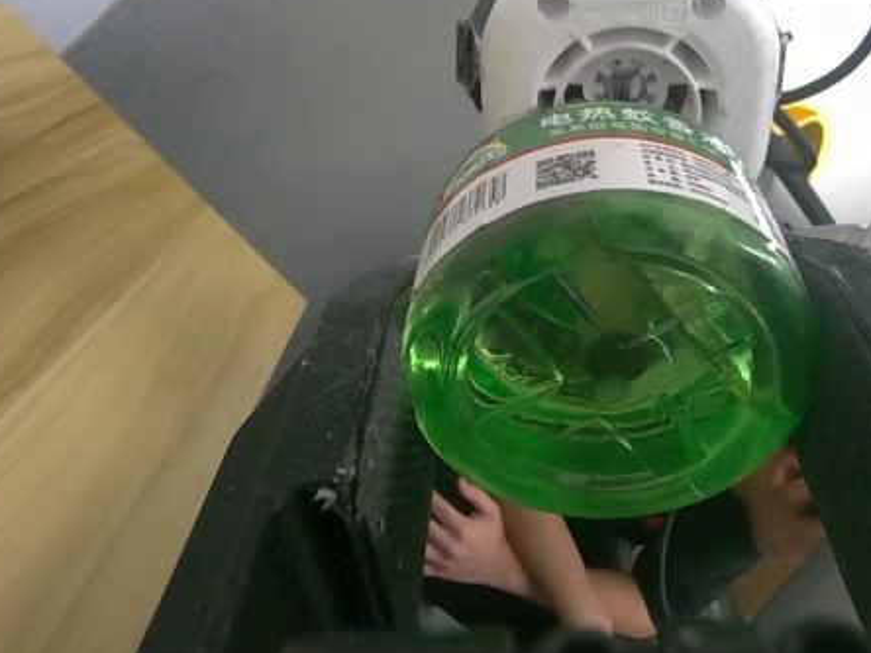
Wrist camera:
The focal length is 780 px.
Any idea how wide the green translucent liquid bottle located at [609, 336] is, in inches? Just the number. 1.6
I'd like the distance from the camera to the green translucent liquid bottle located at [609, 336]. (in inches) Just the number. 3.1
